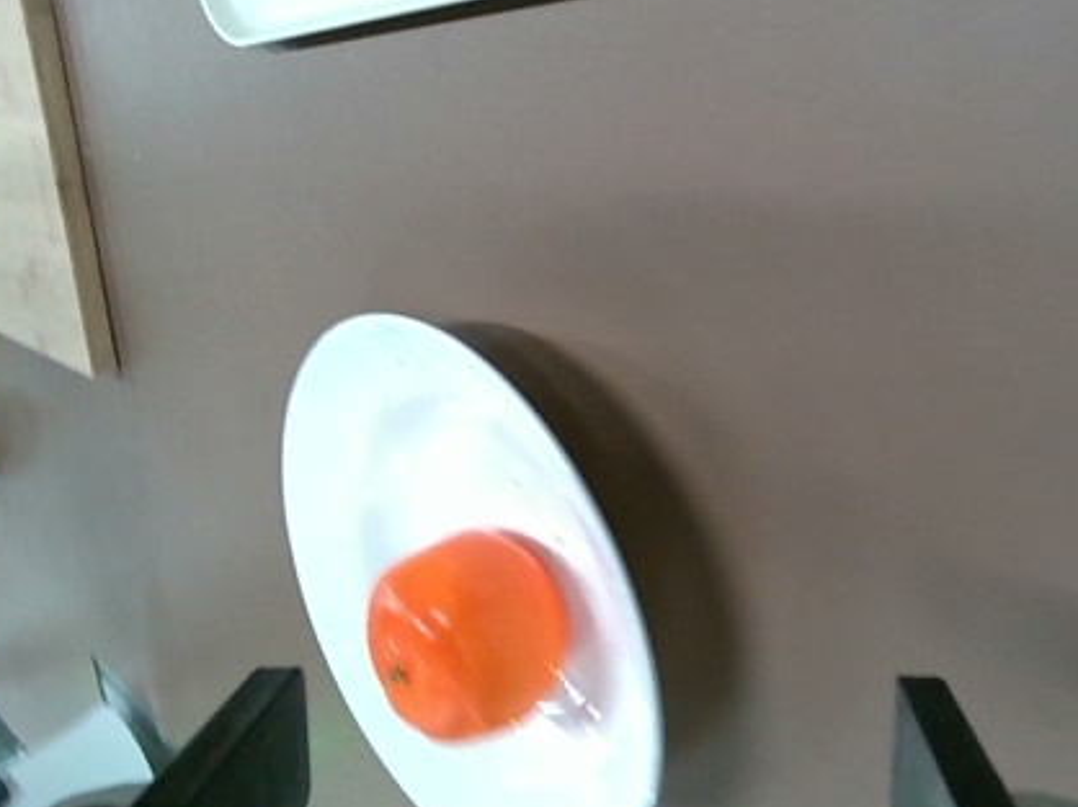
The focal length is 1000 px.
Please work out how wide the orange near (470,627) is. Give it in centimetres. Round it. 7
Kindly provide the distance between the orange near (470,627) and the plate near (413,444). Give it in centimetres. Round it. 9
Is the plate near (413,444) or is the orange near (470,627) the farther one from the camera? plate
